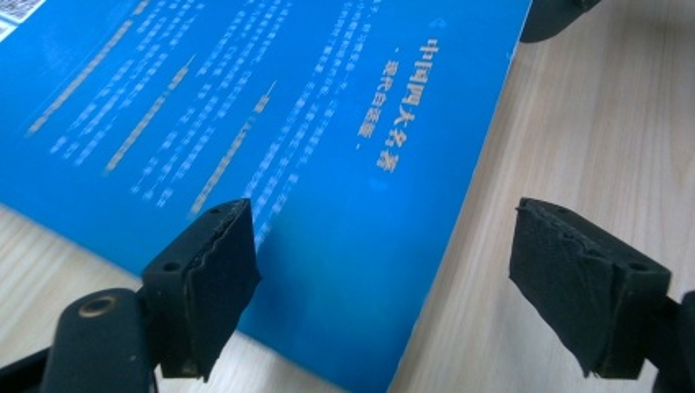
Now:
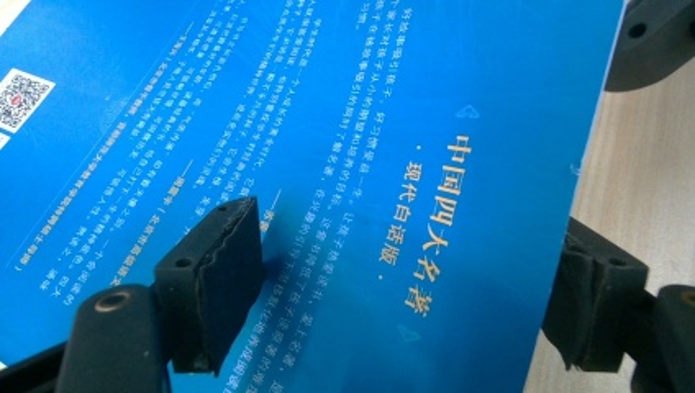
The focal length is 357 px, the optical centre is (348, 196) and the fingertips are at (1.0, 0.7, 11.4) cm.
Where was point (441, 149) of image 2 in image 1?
[415, 50]
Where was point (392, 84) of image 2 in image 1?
[378, 3]
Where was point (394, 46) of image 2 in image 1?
out of view
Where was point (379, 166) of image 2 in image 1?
[362, 64]
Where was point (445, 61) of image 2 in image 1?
out of view
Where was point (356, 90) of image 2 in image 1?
[348, 7]
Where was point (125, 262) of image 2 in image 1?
[131, 134]
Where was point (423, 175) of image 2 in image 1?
[398, 70]
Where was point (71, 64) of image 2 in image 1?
out of view
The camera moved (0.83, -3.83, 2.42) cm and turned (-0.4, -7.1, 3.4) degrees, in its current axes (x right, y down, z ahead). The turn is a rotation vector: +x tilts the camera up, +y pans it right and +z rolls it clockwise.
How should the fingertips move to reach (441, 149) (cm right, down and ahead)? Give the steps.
Match in image 1: (415, 50)
Lens distortion: small
With the camera's turn undone = (415, 50) rotated by (0.4, 7.1, -3.4) degrees = (453, 37)
Disparity in y = 37 − 149 = -112 px
Pixels from centre = 37 − 196 = -159 px
Depth = (focal length × move down − pixels from centre × move ahead) / disparity = (357 × (-3.83) − (-159) × 2.42) / (-112) = (-1367.31 − (-384.78)) / (-112) = -982.53 / (-112) = 8.8 cm
Right of the camera = (x − centre x) × depth / focal length = (441 − 348) × 8.8 / 357 = 2.3 cm
Down from the camera = (y − centre y) × depth / focal length = (149 − 196) × 8.8 / 357 = -1.2 cm
Offset = (right, down, depth) − fingertips = (2.3, -1.2, 8.8) − (1.0, 0.7, 11.4) = (1.3, -1.9, -2.6) cm
If I closed now, would that point be between the fingertips? no
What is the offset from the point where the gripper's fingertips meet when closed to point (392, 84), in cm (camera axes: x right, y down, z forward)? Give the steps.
Match in image 1: (378, 3)
Lens distortion: small
With the camera's turn undone = (378, 3) rotated by (0.4, 7.1, -3.4) degrees = (412, -6)
Disparity in y = -6 − 84 = -90 px
Pixels from centre = -6 − 196 = -202 px
Depth = (focal length × move down − pixels from centre × move ahead) / disparity = (357 × (-3.83) − (-202) × 2.42) / (-90) = (-1367.31 − (-488.84)) / (-90) = -878.47 / (-90) = 9.8 cm
Right of the camera = (x − centre x) × depth / focal length = (392 − 348) × 9.8 / 357 = 1.2 cm
Down from the camera = (y − centre y) × depth / focal length = (84 − 196) × 9.8 / 357 = -3.1 cm
Offset = (right, down, depth) − fingertips = (1.2, -3.1, 9.8) − (1.0, 0.7, 11.4) = (0.2, -3.8, -1.6) cm
If I closed now, would that point be between the fingertips? no
